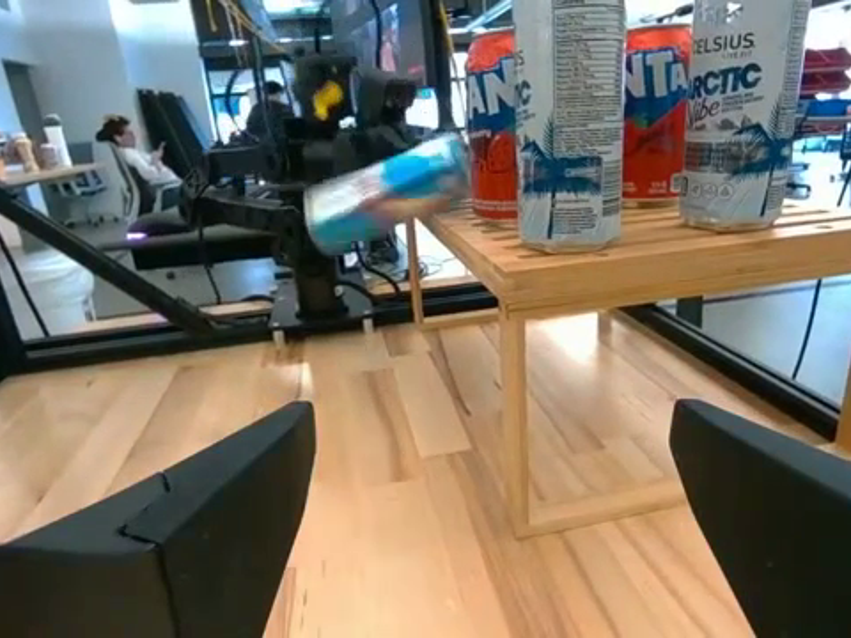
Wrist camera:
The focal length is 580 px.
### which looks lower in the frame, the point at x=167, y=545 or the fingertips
the point at x=167, y=545

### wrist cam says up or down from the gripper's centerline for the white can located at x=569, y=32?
up

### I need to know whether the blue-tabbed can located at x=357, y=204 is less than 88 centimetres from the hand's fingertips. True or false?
true

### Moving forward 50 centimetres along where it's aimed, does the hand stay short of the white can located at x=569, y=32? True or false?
false

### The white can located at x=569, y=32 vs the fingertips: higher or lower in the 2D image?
higher

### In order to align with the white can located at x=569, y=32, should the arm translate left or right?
right

